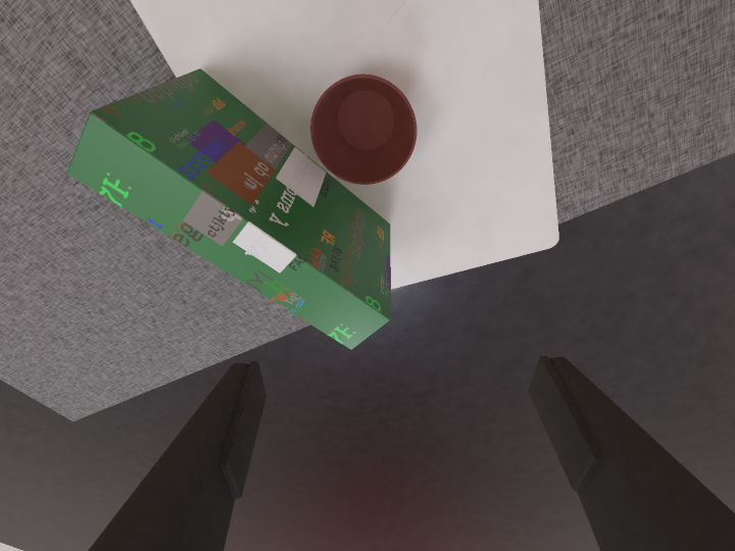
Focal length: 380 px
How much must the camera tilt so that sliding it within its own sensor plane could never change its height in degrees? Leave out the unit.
37

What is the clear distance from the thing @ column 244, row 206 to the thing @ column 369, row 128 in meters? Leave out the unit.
0.021

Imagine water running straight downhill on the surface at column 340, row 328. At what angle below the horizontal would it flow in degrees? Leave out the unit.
0

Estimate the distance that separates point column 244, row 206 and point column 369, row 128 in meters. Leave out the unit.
0.169

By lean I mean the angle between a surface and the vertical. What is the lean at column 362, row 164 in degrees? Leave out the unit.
26

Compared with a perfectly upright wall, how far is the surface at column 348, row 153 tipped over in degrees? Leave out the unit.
31

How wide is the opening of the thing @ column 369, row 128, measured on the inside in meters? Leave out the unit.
0.090

